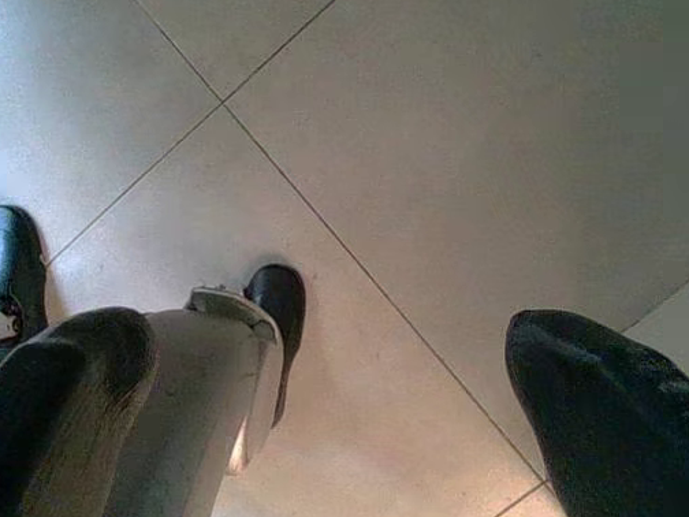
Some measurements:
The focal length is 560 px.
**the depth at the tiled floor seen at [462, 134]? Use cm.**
58.6 cm.

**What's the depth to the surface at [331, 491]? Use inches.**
24.8 in.

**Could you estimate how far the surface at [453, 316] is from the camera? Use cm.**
60.3 cm.

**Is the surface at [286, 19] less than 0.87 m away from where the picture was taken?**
Yes.

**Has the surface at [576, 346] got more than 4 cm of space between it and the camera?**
Yes.

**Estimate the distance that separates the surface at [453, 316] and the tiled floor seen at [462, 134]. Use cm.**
19.1 cm.

